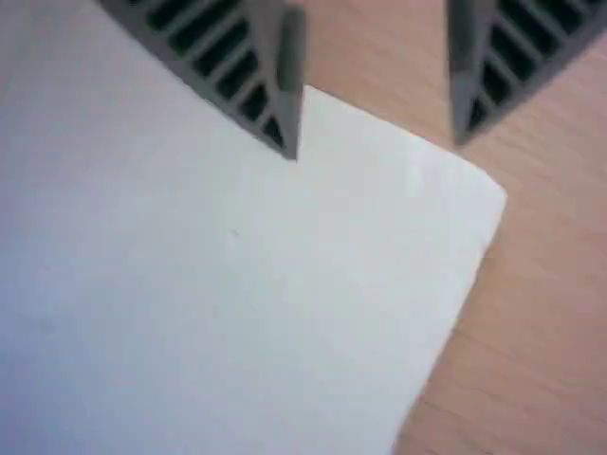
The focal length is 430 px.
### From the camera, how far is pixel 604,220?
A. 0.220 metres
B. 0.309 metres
A. 0.220 metres

